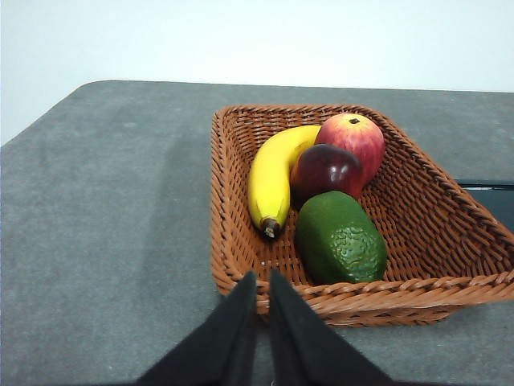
L/R offset from the fingertips to the red-orange fruit near (354,138): right: 3.4in
L/R offset from the fingertips to the brown wicker basket near (233,242): left: 0.8in
L/R offset from the fingertips to the yellow banana near (272,176): right: 0.3in
L/R offset from the fingertips to the dark maroon fruit near (324,170): right: 2.0in
L/R offset from the fingertips to the avocado near (340,239): right: 2.0in
jaw tips to the avocado near (340,239) forward along the gripper's axis: 4.3in
fingertip approach offset of the dark maroon fruit near (324,170): 7.5in
the red-orange fruit near (354,138) approach-axis distance ahead of gripper: 9.3in
